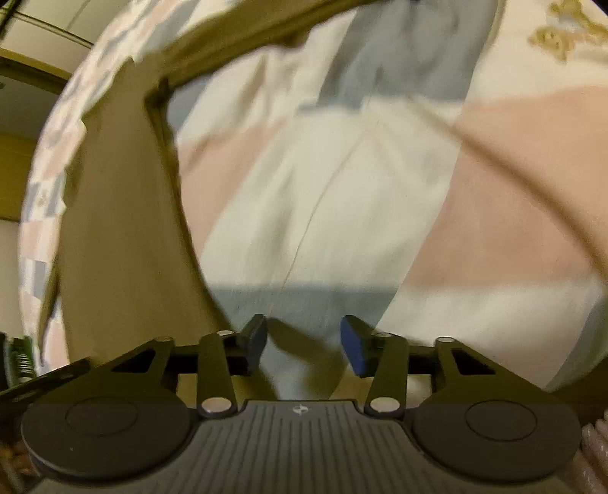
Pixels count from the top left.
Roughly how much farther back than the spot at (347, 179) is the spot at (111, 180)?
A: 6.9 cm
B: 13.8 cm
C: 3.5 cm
B

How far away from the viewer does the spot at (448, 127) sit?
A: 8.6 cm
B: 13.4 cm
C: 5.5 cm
B

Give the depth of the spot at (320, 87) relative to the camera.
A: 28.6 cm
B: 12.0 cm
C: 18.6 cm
C

